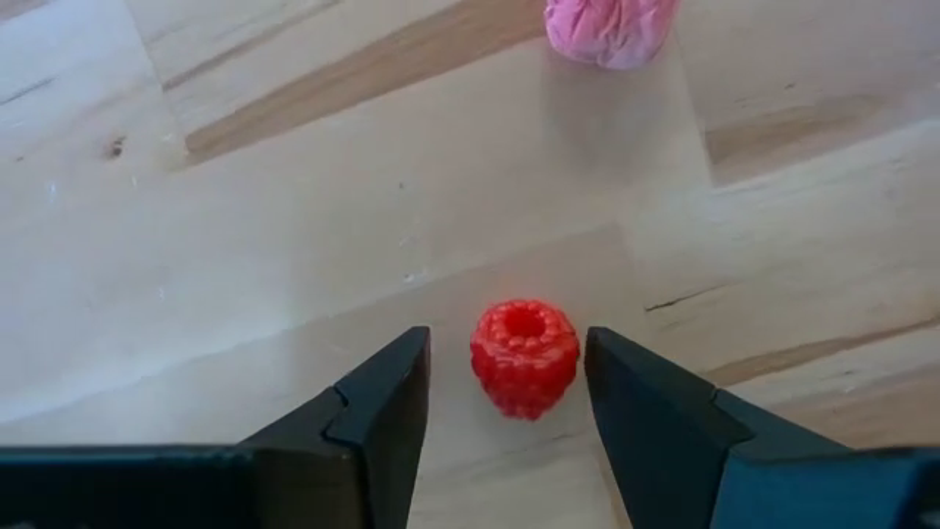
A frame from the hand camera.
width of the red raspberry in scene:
0.9 in.
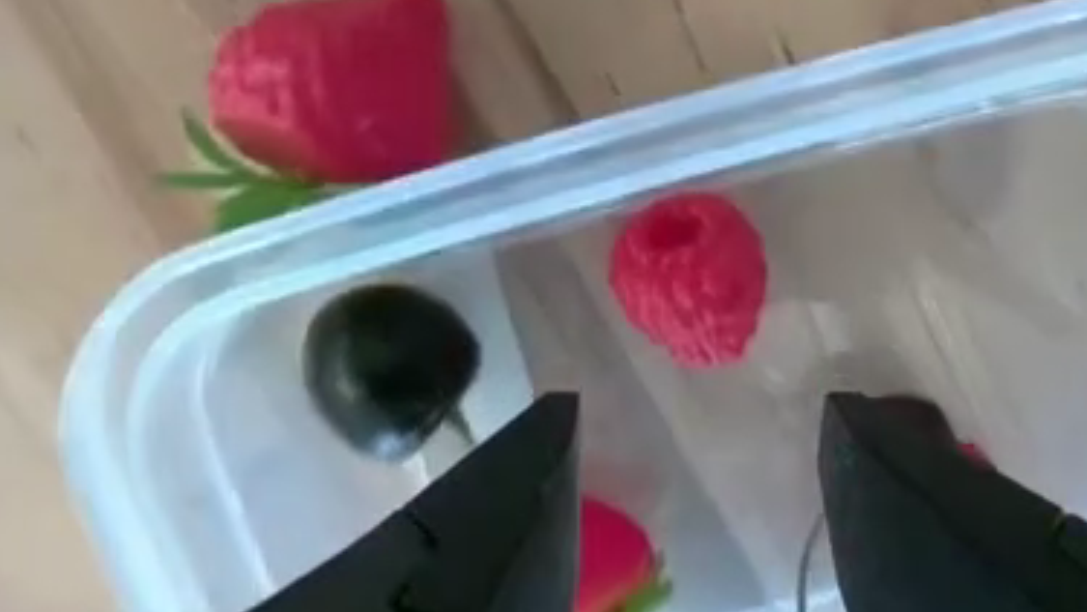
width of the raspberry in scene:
0.9 in.
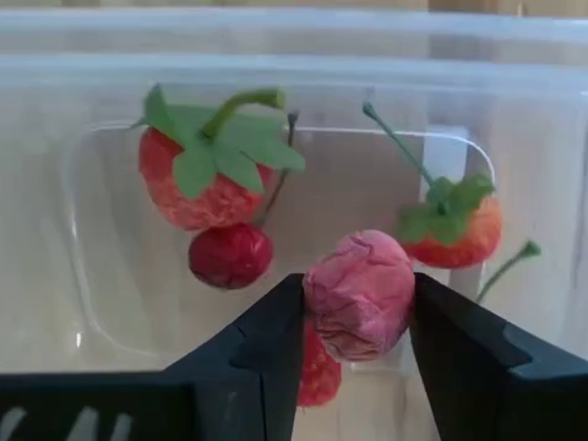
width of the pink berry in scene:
1.1 in.
